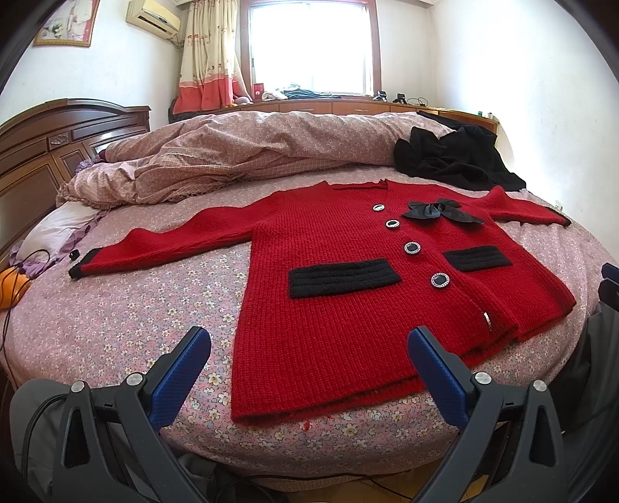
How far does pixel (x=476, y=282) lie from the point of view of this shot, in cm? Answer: 22 centimetres
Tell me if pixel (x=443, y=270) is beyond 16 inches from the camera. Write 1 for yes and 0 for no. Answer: 0
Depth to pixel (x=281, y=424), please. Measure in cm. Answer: 14 centimetres
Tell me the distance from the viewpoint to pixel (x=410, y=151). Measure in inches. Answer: 24 inches
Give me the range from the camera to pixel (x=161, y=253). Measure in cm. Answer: 31 centimetres
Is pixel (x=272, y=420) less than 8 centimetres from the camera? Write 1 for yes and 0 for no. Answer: 0
